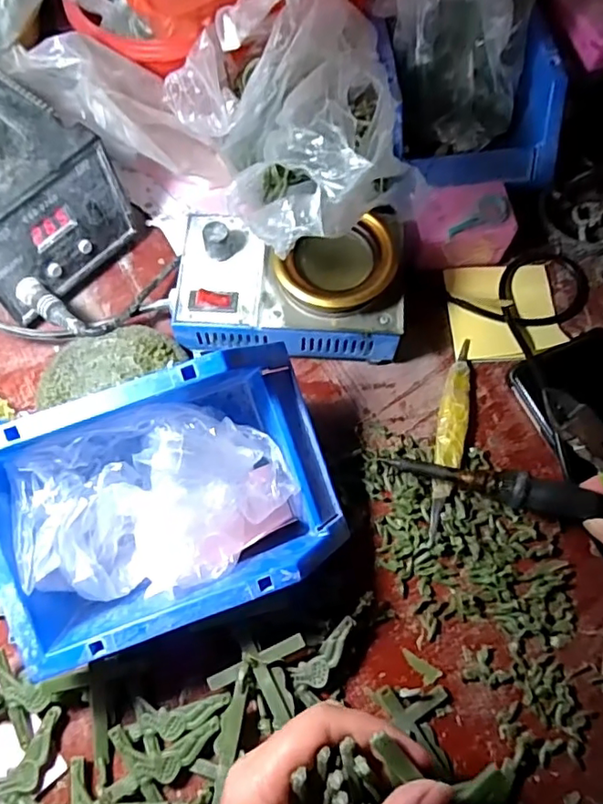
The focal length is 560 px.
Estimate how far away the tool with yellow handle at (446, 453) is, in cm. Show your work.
Edge pixels: (457, 355), (436, 534)
Real size ≈ 12.0 cm
Size in the image = √((457 - 436)² + (534 - 355)²) = 180 px
Distance from the camera = focal length × real size / size in the image = 560 × 12.0 / 180 = 37.3 cm
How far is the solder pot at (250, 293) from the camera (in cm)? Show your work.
Edge pixels: (172, 293), (403, 306)
Real size ≈ 15.9 cm
Size in the image = √((403 - 172)² + (306 - 293)²) = 231 px
Distance from the camera = focal length × real size / size in the image = 560 × 15.9 / 231 = 38.5 cm
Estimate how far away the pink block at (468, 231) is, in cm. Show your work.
Edge pixels: (406, 230), (517, 230)
Real size ≈ 8.0 cm
Size in the image = 517 - 406 = 111 px
Distance from the camera = focal length × real size / size in the image = 560 × 8.0 / 111 = 40.4 cm
